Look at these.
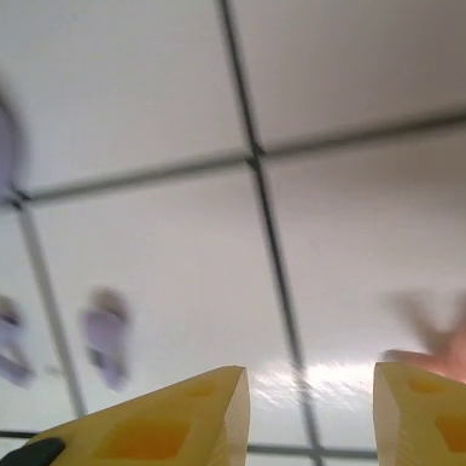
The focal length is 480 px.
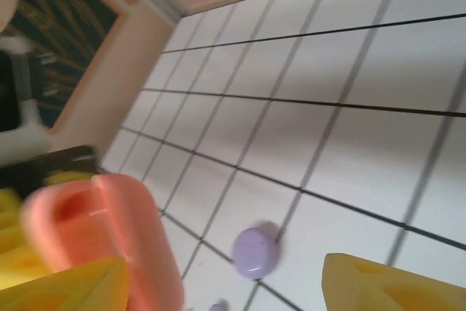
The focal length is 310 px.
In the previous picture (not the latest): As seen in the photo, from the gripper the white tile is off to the left.
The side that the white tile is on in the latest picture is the right.
